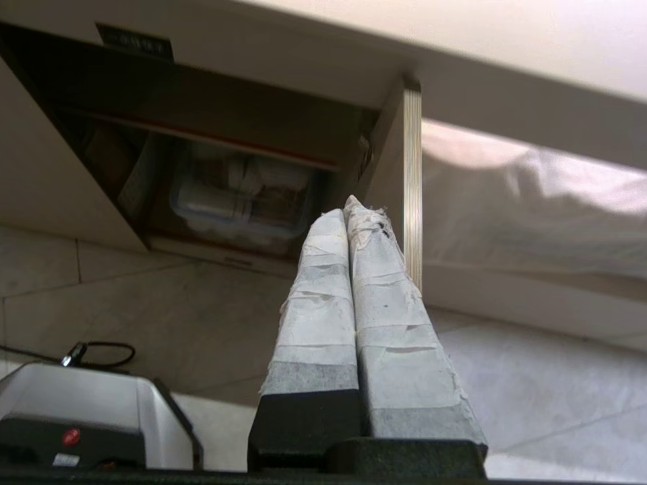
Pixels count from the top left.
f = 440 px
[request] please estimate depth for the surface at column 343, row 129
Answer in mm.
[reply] I'd say 777 mm.
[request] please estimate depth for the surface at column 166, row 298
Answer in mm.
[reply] I'd say 1166 mm.
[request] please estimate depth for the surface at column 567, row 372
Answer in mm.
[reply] I'd say 1319 mm.
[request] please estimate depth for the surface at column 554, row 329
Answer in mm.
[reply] I'd say 1310 mm.
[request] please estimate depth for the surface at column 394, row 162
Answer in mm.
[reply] I'd say 362 mm.
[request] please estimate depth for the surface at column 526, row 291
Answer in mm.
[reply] I'd say 969 mm.
